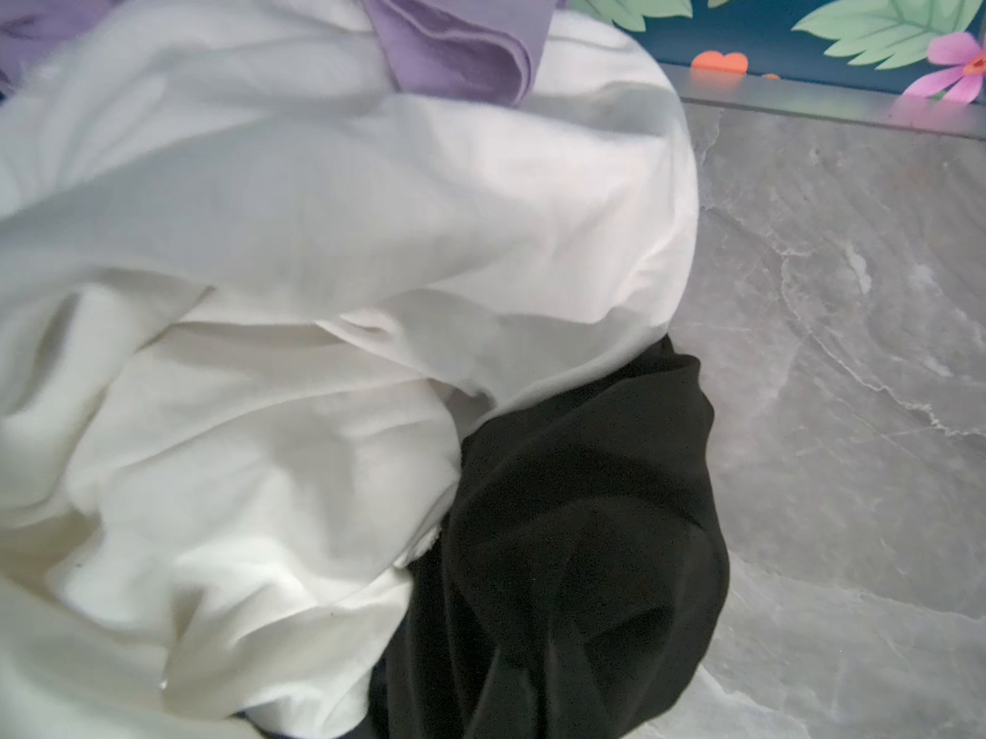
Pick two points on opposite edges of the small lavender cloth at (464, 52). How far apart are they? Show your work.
Real size: about 4.8 cm
Edge pixels: (384, 52), (541, 52)
Size in the image = 541 - 384 = 157 px
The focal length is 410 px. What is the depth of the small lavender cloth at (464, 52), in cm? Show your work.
Depth = focal length * real size / size in the image = 410 * 4.8 / 157 = 12.5 cm
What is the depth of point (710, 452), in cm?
20.1
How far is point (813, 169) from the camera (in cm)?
22.2
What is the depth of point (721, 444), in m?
0.20
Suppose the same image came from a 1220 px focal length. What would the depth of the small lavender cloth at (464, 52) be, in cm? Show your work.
Depth = focal length * real size / size in the image = 1220 * 4.8 / 157 = 37.3 cm
